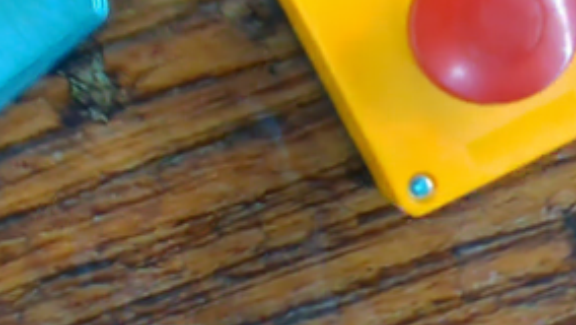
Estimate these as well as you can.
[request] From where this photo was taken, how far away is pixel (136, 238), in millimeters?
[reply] Approximately 298 millimeters.
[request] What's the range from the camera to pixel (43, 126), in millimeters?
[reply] Estimated at 292 millimeters.
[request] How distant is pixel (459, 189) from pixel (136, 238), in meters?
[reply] Somewhere around 0.110 meters.
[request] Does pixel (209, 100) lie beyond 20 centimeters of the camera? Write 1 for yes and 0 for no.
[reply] 1
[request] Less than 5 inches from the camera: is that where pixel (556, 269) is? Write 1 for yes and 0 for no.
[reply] 0
